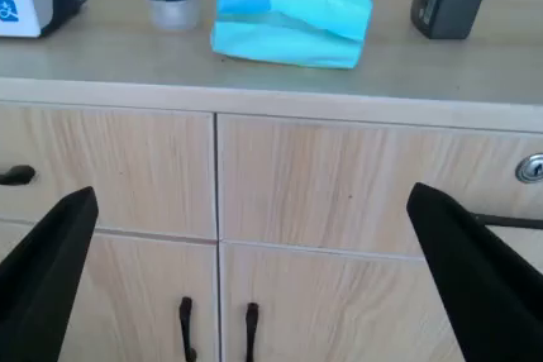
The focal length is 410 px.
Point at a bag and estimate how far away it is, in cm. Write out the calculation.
Position in the image: (281, 25)
Edges: (214, 28), (366, 28)
Span in the image = 366 - 214 = 152 px
Physical span: about 9.8 cm
Distance = focal length * physical span / span in the image = 410 * 9.8 / 152 = 26.4 cm
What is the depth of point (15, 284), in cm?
8.4
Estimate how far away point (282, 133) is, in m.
0.282
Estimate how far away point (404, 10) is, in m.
0.372
